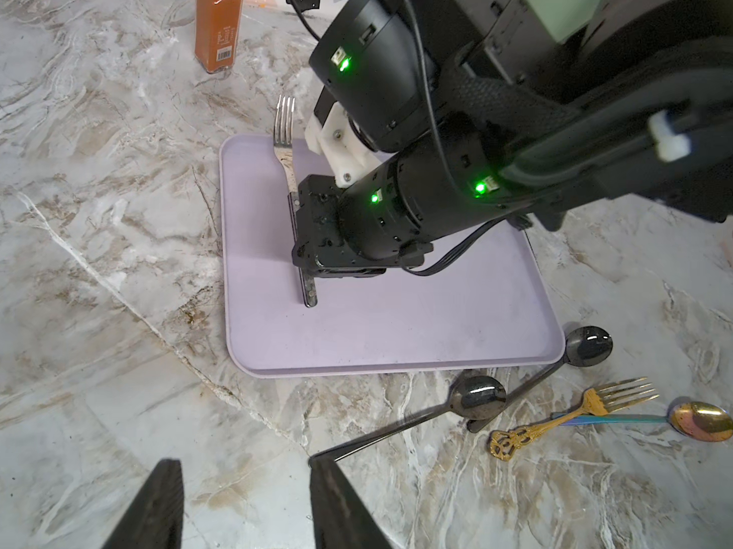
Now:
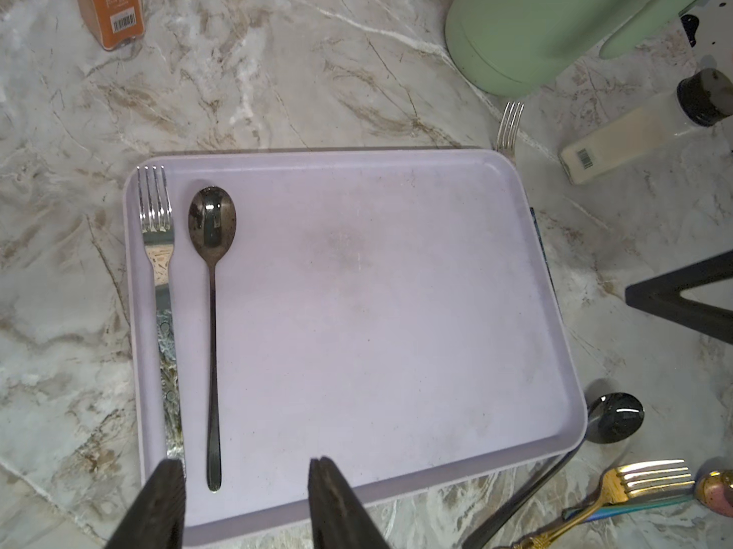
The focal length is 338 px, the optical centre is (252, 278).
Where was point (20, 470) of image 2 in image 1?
[141, 314]
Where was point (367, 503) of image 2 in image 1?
[388, 373]
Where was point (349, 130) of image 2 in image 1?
hidden
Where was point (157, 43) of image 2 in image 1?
[240, 72]
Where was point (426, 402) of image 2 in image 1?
[432, 314]
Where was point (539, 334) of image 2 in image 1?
[521, 281]
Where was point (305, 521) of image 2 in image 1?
[341, 378]
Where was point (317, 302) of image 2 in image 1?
hidden
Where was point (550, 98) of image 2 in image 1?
hidden
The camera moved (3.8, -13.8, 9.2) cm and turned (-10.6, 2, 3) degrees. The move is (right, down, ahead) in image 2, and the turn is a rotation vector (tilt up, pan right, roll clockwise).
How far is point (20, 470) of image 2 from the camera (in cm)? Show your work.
Same point in image 1: (141, 314)
Lens distortion: small, but non-square pixels can throw off triangulation
Estimated depth ≈ 21.9 cm
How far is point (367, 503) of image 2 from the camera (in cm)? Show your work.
Same point in image 1: (388, 373)
Lens distortion: small, but non-square pixels can throw off triangulation
Estimated depth ≈ 24.8 cm
